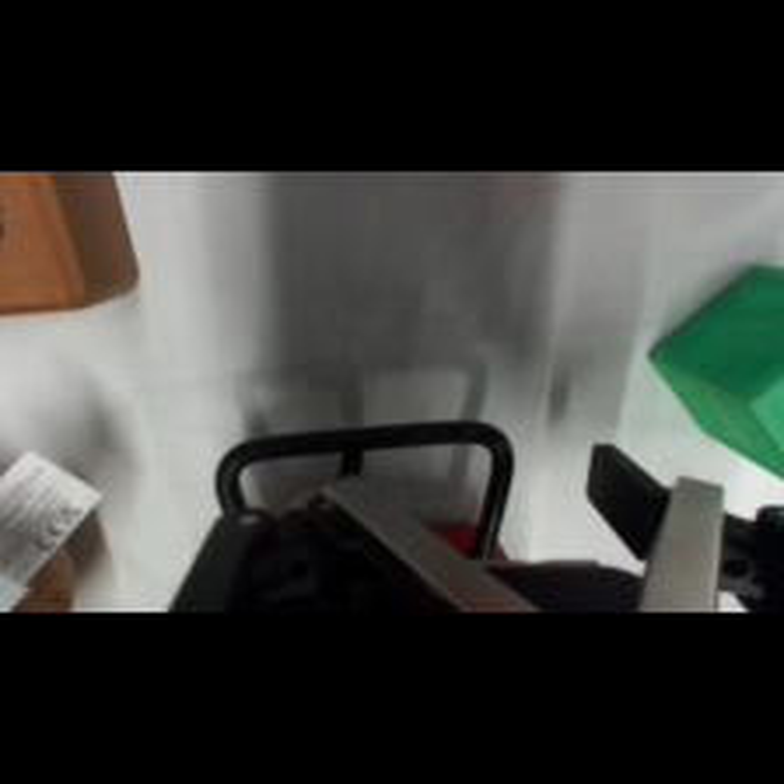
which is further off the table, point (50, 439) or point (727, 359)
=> It's point (727, 359).
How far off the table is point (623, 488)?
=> Its height is 0.069 m.
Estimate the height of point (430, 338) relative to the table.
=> It's 0.000 m up.
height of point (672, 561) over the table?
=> It's 0.112 m up.
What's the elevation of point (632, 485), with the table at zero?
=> Its height is 0.072 m.
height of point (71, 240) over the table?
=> Its height is 0.035 m.
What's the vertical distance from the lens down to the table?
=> The camera is at 0.171 m.
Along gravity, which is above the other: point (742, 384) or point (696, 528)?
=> It's point (696, 528).
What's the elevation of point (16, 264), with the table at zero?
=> It's 0.038 m up.
